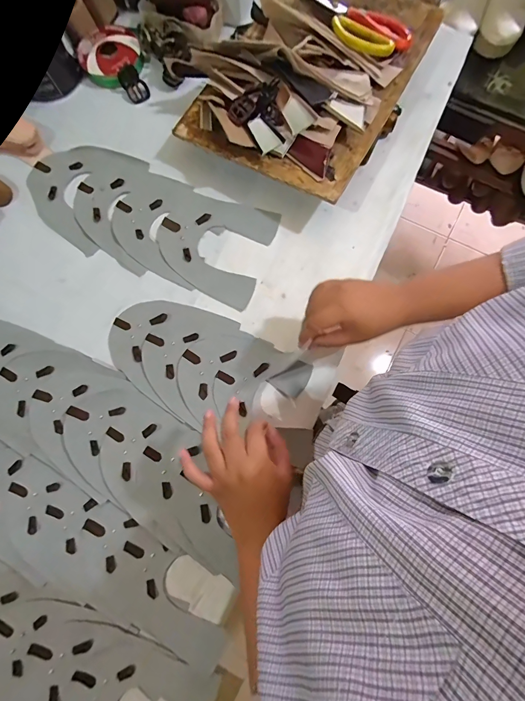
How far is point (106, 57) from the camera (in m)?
0.539
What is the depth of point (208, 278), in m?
0.495
